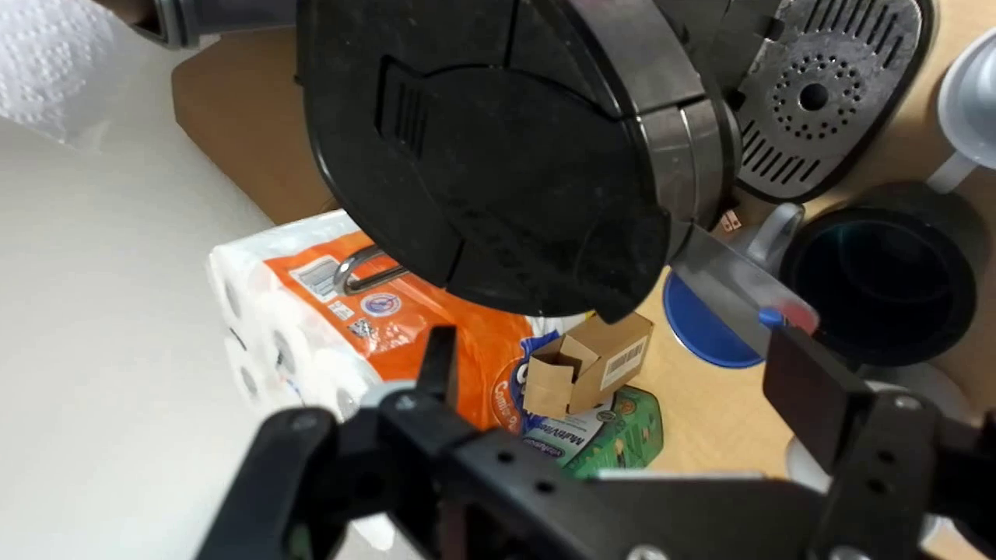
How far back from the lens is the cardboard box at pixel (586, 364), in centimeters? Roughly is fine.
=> The depth is 53 cm.
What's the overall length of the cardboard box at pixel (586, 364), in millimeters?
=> 150 mm end to end.
